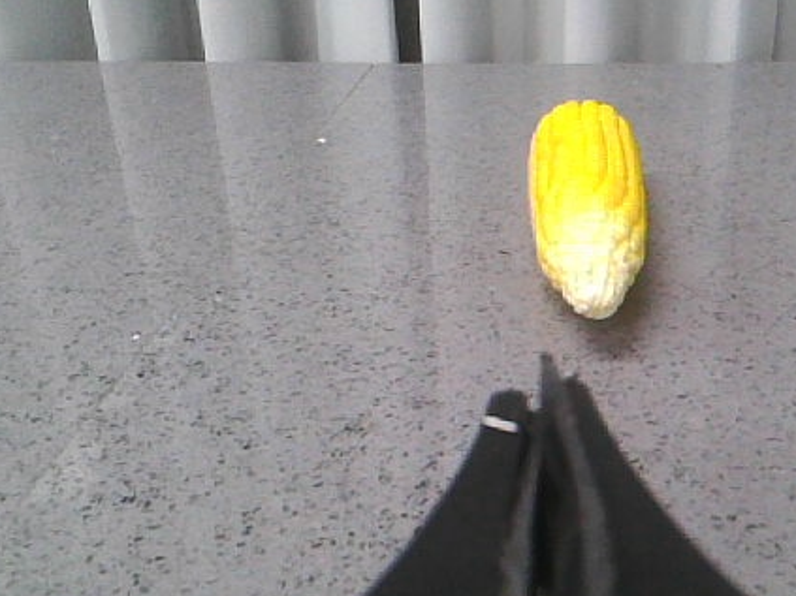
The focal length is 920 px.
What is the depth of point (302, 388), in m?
0.304
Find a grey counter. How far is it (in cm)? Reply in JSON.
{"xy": [215, 341], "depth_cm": 33.3}
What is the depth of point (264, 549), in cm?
23.6
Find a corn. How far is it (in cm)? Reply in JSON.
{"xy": [588, 203], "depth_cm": 33.9}
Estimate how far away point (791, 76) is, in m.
0.695
